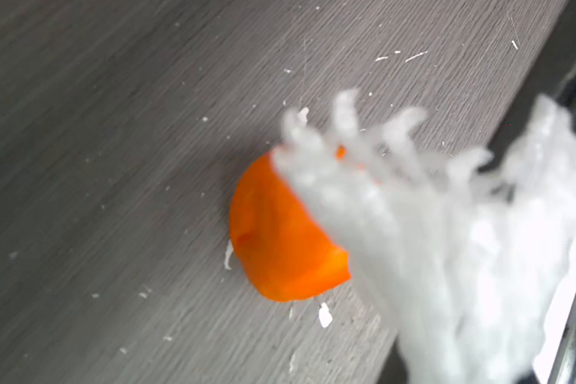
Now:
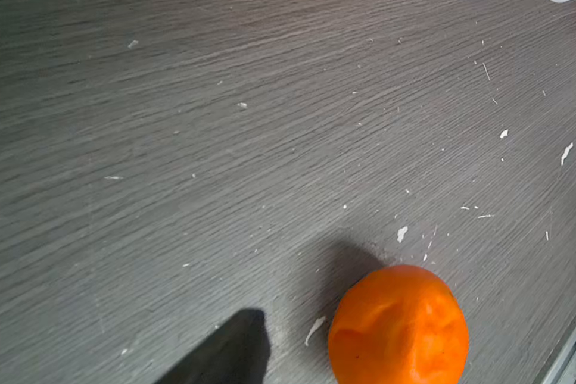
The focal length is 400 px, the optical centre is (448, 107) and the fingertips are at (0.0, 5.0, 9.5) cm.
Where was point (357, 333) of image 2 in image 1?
[248, 234]
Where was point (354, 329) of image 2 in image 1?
[246, 232]
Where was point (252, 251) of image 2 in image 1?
[98, 209]
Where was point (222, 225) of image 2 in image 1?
[40, 198]
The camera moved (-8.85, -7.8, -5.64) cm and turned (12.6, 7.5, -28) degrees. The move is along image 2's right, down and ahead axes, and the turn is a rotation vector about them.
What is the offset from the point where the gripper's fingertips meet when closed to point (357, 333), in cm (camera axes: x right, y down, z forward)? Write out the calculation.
In image 1: (248, 234)
Lens distortion: small
Corrected for the turn = (248, 234) rotated by (-12.6, -7.5, 28) degrees = (94, 206)
Shift in x = 94 - 357 = -263 px
Pixels from centre = 94 - 448 = -354 px
Depth = (focal length * move right - pixels from centre * move ahead) / shift = (400 * (-8.85) - (-354) * (-5.64)) / (-263) = (-3540 - 1996.56) / (-263) = -5536.56 / (-263) = 21.1 cm
Right of the camera ~ -4.8 cm
Down from the camera ~ 11.2 cm
Offset = (right, down, depth) - fingertips = (-4.8, 11.2, 21.1) - (0.0, 5.0, 9.5) = (-4.8, 6.2, 11.6) cm
If I closed now, would that point be between the fingertips? no
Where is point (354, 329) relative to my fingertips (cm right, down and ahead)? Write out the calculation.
In image 1: (246, 232)
Lens distortion: small
Corrected for the turn = (246, 232) rotated by (-12.6, -7.5, 28) degrees = (93, 203)
Shift in x = 93 - 354 = -261 px
Pixels from centre = 93 - 448 = -355 px
Depth = (focal length * move right - pixels from centre * move ahead) / shift = (400 * (-8.85) - (-355) * (-5.64)) / (-261) = (-3540 - 2002.2) / (-261) = -5542.2 / (-261) = 21.2 cm
Right of the camera ~ -5.0 cm
Down from the camera ~ 11.0 cm
Offset = (right, down, depth) - fingertips = (-5.0, 11.0, 21.2) - (0.0, 5.0, 9.5) = (-5.0, 6.0, 11.7) cm
If I closed now, would that point be between the fingertips? no
